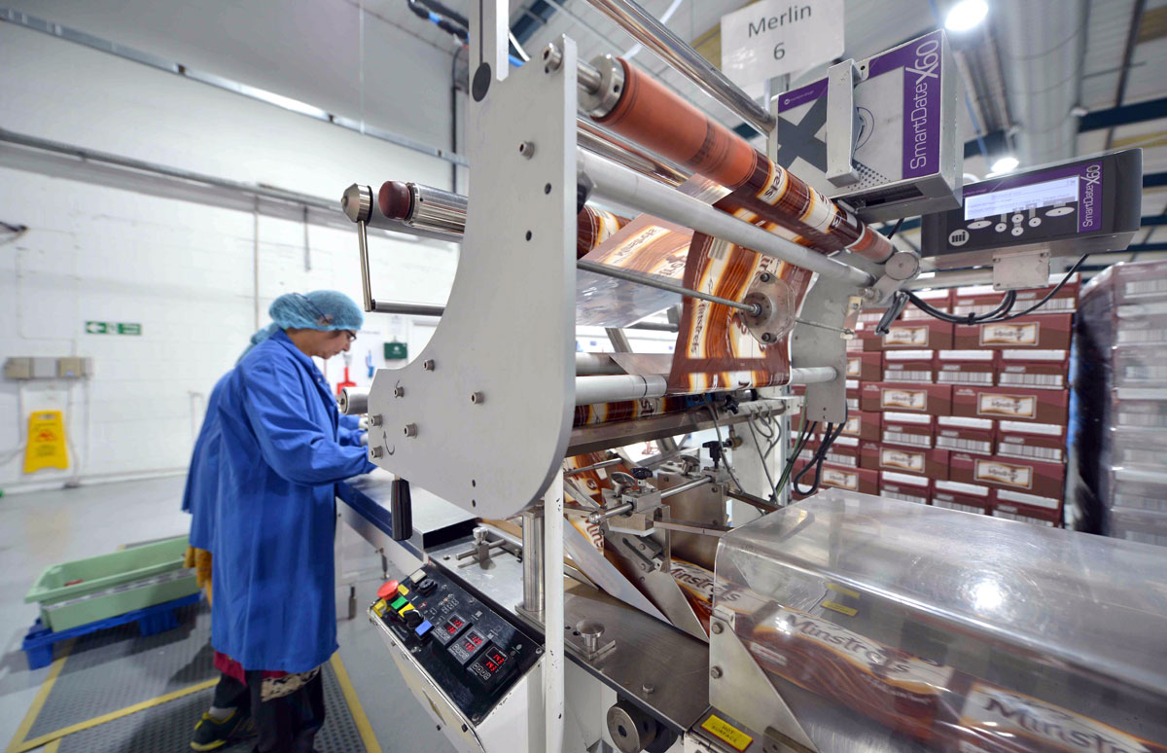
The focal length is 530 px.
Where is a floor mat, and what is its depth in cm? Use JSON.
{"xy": [128, 669], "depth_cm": 179.0}
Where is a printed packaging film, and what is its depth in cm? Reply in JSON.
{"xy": [727, 262], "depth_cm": 87.9}
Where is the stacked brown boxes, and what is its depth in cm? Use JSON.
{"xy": [961, 408], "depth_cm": 237.9}
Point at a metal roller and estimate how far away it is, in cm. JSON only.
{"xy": [719, 159], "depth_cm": 64.9}
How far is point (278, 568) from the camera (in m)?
1.395
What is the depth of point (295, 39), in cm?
320.9
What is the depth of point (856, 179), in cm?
93.9
